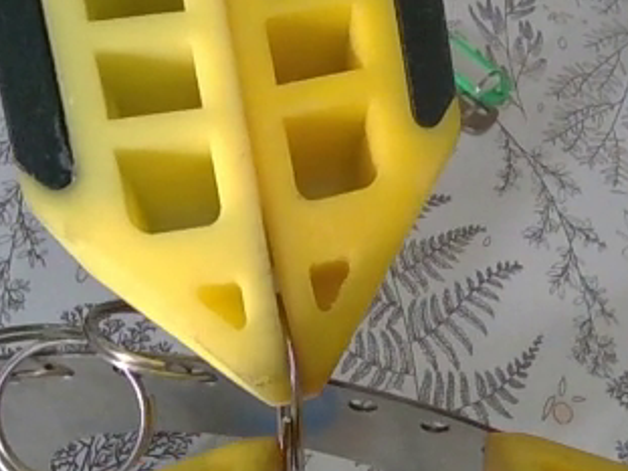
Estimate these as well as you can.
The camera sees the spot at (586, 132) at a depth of 338 millimetres.
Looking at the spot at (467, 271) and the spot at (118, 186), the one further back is the spot at (467, 271).
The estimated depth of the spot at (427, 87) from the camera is 92 millimetres.
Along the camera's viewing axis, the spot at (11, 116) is 87 millimetres out.
